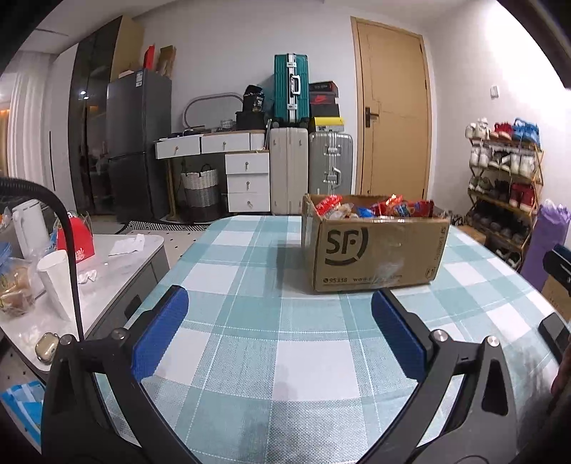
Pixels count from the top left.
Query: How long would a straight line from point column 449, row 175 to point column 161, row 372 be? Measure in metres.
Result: approximately 2.63 metres
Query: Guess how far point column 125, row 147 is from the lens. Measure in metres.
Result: approximately 1.51 metres
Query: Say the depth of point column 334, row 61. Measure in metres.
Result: approximately 1.73 metres
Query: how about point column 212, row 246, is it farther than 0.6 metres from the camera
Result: no
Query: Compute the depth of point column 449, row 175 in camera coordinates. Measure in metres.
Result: approximately 1.80 metres
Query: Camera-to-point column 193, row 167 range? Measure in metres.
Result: approximately 1.83 metres
